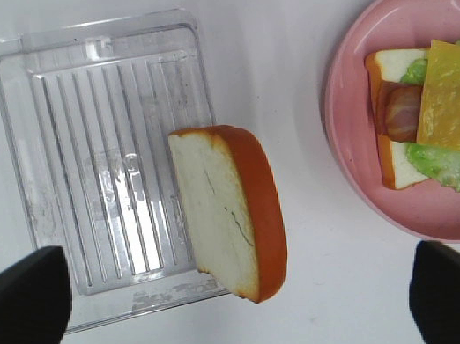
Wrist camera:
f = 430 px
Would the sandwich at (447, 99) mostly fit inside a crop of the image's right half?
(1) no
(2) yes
2
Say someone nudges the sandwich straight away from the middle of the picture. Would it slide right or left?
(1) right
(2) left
1
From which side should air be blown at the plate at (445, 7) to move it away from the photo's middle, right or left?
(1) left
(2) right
1
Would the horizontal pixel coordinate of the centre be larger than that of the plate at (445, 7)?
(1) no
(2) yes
1
